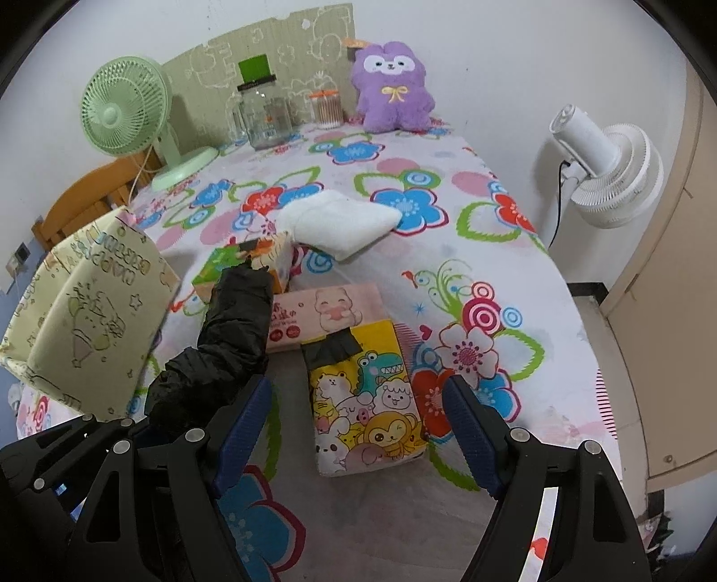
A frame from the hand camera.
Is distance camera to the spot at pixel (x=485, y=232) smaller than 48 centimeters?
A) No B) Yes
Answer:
B) Yes
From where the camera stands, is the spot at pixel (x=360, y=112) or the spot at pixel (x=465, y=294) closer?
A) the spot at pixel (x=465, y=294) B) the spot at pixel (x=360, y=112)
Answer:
A) the spot at pixel (x=465, y=294)
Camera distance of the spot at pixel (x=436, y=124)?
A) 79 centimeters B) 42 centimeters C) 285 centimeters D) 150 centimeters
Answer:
B) 42 centimeters
